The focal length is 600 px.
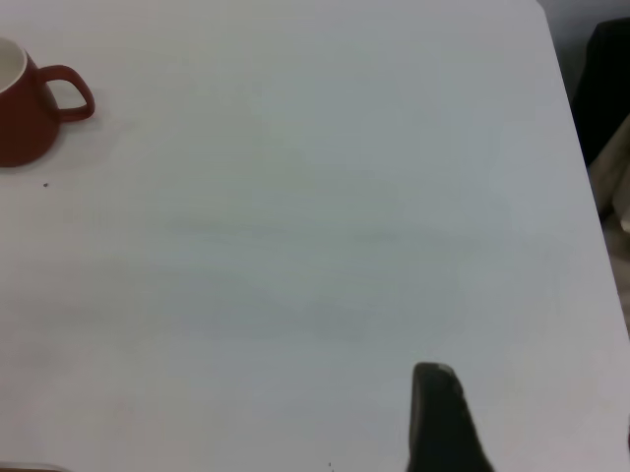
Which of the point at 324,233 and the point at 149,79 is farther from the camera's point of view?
the point at 149,79

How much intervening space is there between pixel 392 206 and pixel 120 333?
0.258 metres

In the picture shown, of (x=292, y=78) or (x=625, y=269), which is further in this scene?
(x=625, y=269)

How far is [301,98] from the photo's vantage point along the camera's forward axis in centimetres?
59.8

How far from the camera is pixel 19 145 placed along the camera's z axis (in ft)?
1.688

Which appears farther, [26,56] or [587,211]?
[587,211]

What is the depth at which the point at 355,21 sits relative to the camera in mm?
654

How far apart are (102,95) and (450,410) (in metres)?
0.558

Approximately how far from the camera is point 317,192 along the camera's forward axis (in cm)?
54.7

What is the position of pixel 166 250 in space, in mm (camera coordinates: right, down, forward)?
(-122, 8, 512)

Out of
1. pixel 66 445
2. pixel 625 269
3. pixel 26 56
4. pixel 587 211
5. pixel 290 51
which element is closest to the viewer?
pixel 66 445

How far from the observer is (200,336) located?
47.8cm

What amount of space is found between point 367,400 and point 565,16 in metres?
0.688

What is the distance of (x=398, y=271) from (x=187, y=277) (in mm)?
179

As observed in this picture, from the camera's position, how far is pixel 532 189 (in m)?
0.564

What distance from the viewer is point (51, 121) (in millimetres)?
535

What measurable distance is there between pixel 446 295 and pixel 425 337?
43 mm

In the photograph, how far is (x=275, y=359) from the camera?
473mm

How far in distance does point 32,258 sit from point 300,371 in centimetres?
24.2

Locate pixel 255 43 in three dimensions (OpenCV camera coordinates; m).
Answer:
(-0.057, -0.207, 0.629)

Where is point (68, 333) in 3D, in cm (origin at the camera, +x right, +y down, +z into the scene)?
(-18.9, 7.3, 47.4)

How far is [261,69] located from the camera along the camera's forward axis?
0.613 meters

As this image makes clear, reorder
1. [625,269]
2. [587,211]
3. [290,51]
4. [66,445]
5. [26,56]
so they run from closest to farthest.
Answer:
1. [66,445]
2. [26,56]
3. [587,211]
4. [290,51]
5. [625,269]
